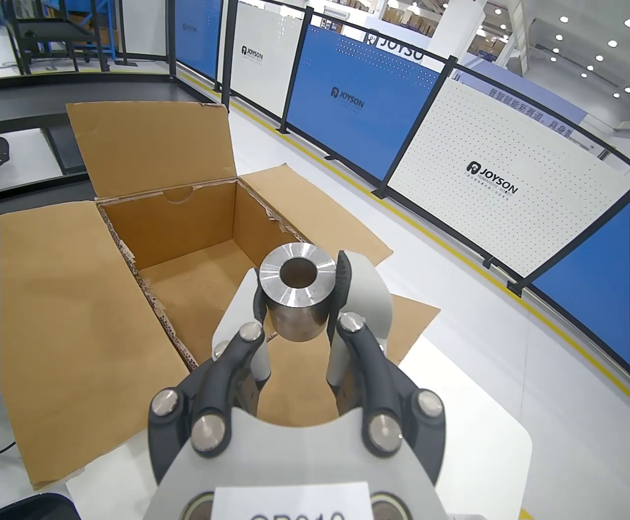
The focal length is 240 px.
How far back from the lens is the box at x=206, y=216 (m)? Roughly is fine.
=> 0.5 metres
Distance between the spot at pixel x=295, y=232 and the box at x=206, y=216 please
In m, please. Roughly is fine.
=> 0.2 metres
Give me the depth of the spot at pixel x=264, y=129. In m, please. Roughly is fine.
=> 2.7 metres
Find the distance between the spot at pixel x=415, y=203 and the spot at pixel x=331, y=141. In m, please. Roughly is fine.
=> 1.1 metres
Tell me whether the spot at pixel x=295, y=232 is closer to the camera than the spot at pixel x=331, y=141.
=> yes
